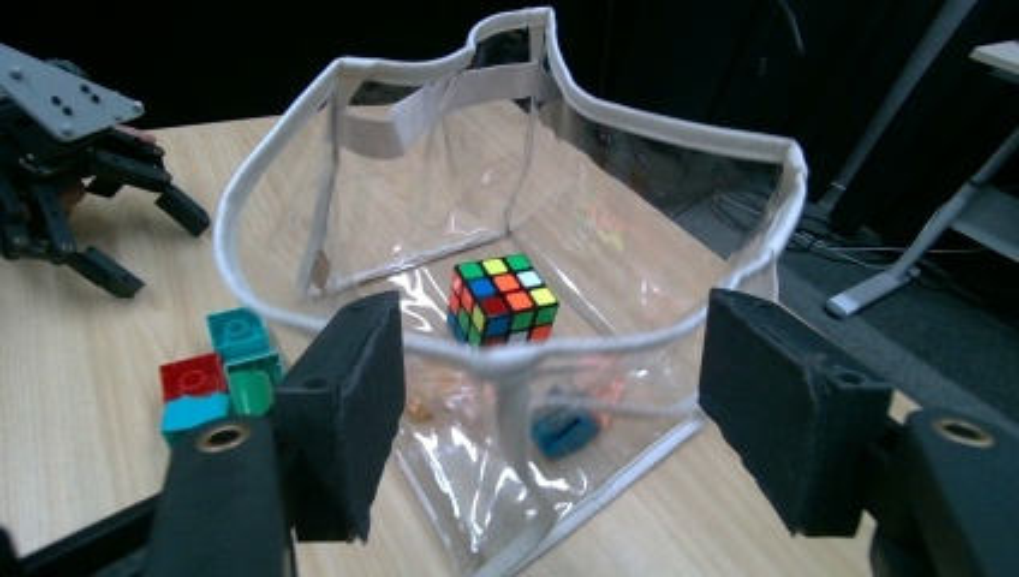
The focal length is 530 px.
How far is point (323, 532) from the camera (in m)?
0.070
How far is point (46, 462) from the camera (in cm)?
27.9
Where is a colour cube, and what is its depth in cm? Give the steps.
Location: (503, 304)
Edges: (451, 305), (554, 295)
Span in pixels = sqrt((554 - 451)^2 + (305 - 295)^2) = 103 px
True span: about 7.3 cm
Depth = focal length * true span / span in pixels = 530 * 7.3 / 103 = 37.6 cm
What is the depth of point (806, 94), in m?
1.867
